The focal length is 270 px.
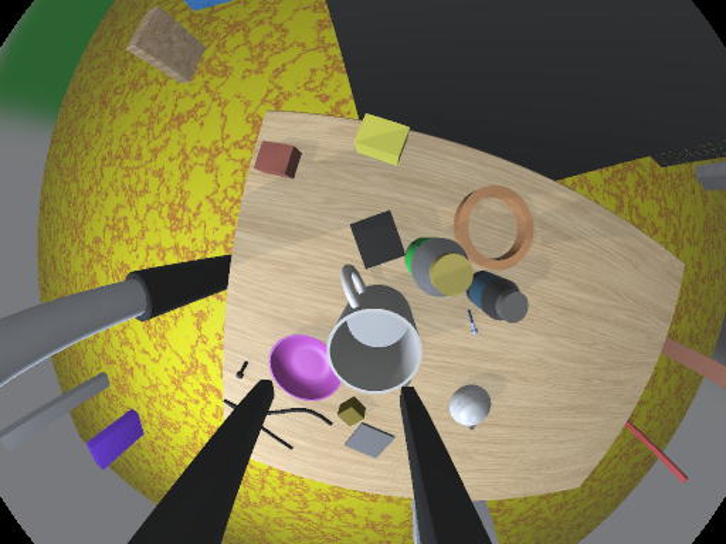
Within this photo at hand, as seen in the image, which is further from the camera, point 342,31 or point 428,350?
point 342,31

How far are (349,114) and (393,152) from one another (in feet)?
3.624

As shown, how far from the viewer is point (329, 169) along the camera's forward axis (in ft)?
0.998

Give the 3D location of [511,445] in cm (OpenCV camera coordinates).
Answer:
(25.5, 29.9, 33.9)

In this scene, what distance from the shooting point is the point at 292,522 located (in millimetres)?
1643

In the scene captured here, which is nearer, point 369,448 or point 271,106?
point 369,448

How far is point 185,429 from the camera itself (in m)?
1.563

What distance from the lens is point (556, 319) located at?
30.4cm

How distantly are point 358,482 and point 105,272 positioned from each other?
236.3 cm

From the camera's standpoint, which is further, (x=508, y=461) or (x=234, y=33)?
(x=234, y=33)

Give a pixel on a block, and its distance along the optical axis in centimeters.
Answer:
(377, 240), 25.1 centimeters

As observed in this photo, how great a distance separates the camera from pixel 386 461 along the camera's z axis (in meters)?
0.359

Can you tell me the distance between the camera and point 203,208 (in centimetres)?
127.8

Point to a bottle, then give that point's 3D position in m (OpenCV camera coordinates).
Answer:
[444, 269], at (0.056, -0.001, 0.178)

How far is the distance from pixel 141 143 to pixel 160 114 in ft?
0.850

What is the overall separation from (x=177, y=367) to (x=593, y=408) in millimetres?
2110

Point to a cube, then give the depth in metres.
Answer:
[352, 411], 0.320 metres

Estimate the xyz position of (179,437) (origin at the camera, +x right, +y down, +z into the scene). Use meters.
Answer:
(-1.587, 1.428, 1.592)

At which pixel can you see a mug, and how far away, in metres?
(373, 337), 0.325 metres

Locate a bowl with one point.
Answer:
(302, 367)

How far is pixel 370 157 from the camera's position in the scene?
0.978ft

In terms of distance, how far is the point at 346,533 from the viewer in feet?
5.281
